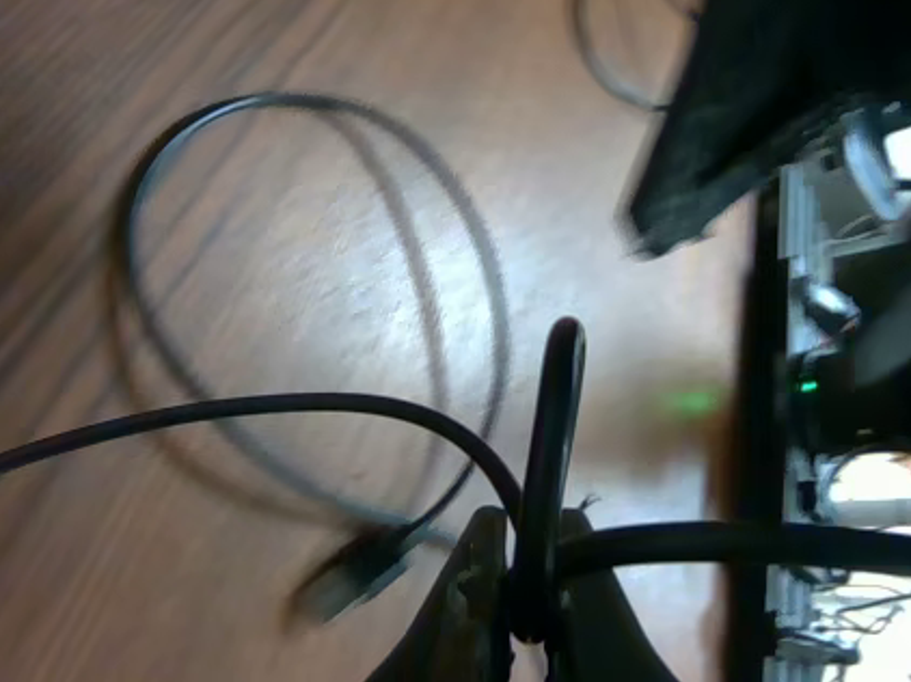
To pick up the plug at (363,568), how wide is it across? Use cm. -> 1.7cm
What's the real length of the plug at (363,568), longest dimension? Use cm. -> 4.2cm
Find the depth of the plug at (363,568). Use cm. -> 20.5cm
